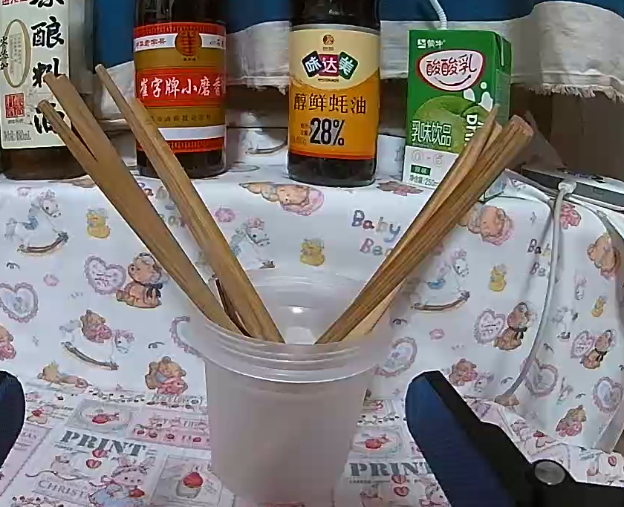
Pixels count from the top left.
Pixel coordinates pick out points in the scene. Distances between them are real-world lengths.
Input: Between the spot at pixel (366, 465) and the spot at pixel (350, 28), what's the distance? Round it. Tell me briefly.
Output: About 26 cm apart.
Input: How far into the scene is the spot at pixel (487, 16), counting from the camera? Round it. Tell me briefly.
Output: 30 cm or so.
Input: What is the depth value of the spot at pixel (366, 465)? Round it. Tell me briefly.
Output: Roughly 25 cm.
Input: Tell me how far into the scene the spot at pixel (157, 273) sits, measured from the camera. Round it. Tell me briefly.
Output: Maybe 27 cm.
